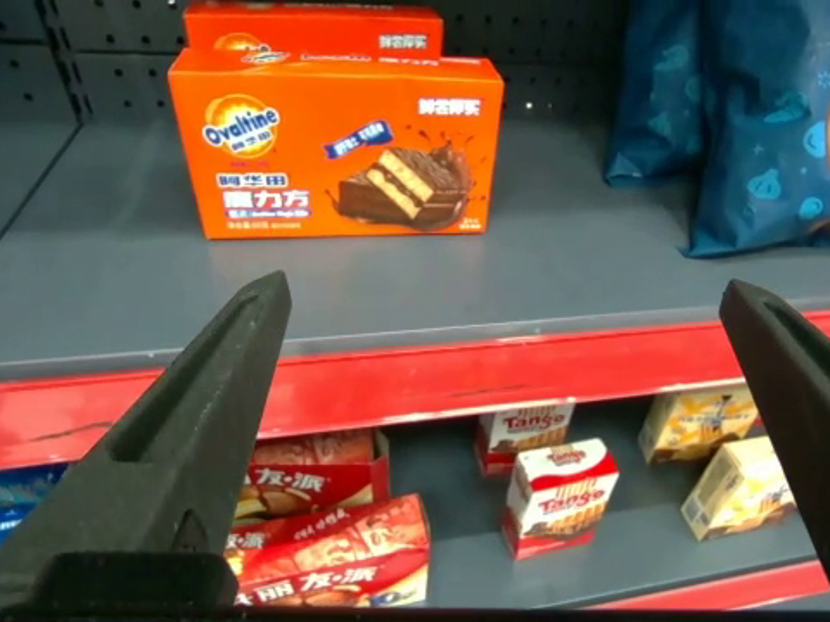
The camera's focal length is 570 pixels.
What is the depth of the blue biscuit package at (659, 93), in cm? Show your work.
Actual size ≈ 6.2 cm
Edges: (621, 93), (701, 93)
Apparent size = 701 − 621 = 80 px
Distance = focal length × actual size ÷ apparent size = 570 × 6.2 ÷ 80 = 44.2 cm
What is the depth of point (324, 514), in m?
0.542
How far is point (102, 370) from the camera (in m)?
0.267
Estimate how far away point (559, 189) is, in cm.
44.6
